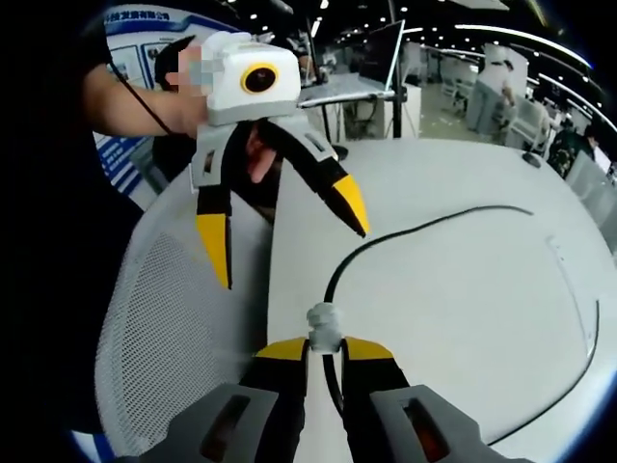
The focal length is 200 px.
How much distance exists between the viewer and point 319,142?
0.488ft

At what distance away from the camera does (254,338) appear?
0.240 meters

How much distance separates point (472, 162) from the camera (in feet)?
1.390

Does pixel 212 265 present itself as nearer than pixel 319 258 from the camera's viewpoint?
Yes

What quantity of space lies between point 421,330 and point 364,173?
33.7cm

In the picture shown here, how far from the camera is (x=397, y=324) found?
214mm

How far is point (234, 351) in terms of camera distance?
214 mm

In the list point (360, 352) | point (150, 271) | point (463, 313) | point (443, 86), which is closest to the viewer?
point (360, 352)

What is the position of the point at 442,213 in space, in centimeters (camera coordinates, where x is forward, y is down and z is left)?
(31.7, -4.6, -22.3)

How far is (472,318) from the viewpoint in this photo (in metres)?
0.193

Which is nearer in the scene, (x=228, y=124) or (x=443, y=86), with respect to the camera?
(x=228, y=124)

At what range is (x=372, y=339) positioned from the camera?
0.209 m

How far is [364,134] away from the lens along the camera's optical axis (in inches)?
77.59

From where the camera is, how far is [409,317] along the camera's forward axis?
0.711 ft

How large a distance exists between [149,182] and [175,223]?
0.626 m

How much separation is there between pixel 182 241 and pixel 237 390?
0.231 metres

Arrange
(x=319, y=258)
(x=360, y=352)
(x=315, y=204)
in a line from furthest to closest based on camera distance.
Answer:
1. (x=315, y=204)
2. (x=319, y=258)
3. (x=360, y=352)

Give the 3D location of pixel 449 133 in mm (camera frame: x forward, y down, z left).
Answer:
(2206, -1527, -1906)

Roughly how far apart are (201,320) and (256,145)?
0.208 m

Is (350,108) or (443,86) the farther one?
(443,86)

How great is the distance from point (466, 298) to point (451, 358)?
0.280ft

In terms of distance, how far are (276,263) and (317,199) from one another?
15.5 cm

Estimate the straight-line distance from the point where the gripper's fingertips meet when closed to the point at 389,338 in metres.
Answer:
0.124

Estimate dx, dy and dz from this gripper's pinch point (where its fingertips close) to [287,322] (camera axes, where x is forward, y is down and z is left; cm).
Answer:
(11.2, 4.2, 4.1)

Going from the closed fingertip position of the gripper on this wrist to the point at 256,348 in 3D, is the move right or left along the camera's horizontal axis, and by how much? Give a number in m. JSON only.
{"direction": "left", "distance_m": 0.084}

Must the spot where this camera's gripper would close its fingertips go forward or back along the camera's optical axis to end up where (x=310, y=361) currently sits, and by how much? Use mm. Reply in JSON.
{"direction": "forward", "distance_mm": 76}

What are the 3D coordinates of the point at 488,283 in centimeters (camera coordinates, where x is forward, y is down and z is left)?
(21.8, 6.5, -25.1)
